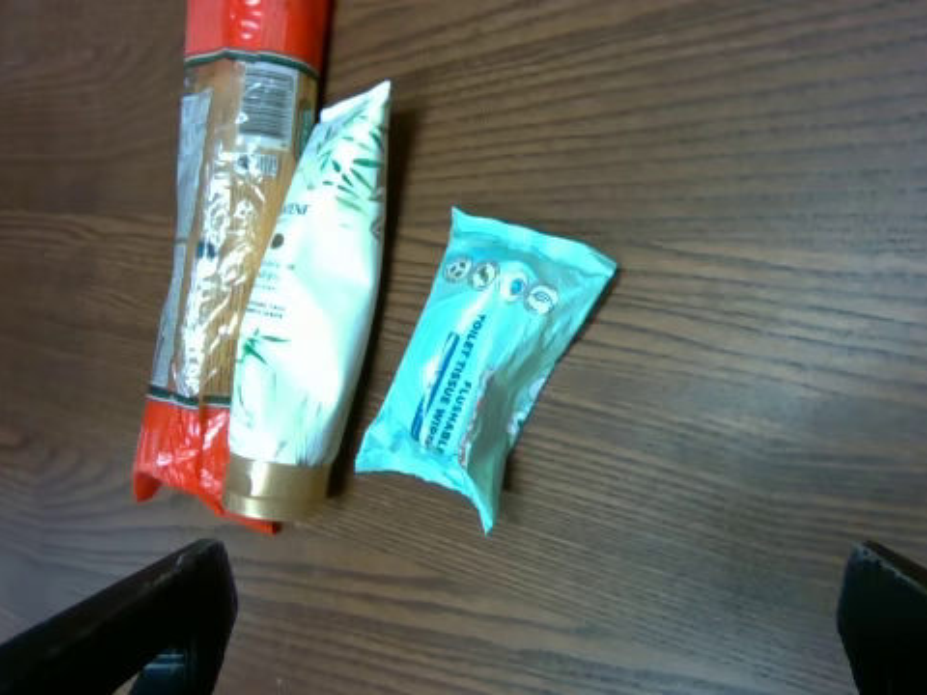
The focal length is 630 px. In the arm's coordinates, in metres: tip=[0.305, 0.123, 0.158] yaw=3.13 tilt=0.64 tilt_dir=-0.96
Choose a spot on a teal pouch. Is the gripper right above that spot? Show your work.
Teal pouch: at (481, 358)
Where the gripper would land: (702, 464)
Gap right in the picture ~ -0.085 m
Gap up in the picture ~ 0.042 m
Picture right, in the arm's axes = (cos(yaw), sin(yaw)) = (cos(3.13), sin(3.13)) = (-1.000, 0.012)
Picture up, in the arm's axes = (-sin(yaw), cos(yaw)) = (-0.012, -1.000)
Move = gap right * picture right + gap up * picture up = -0.085 * (-1.000, 0.012) + 0.042 * (-0.012, -1.000) = (0.084, -0.043) m
New position = tip + move = (0.305, 0.123) + (0.084, -0.043) = (0.389, 0.080) m
Length of the move = sqrt(0.084**2 + (-0.043)**2) = 0.094 m
Lined up (within 0.02 m)? 0.094 >= 0.02, so no
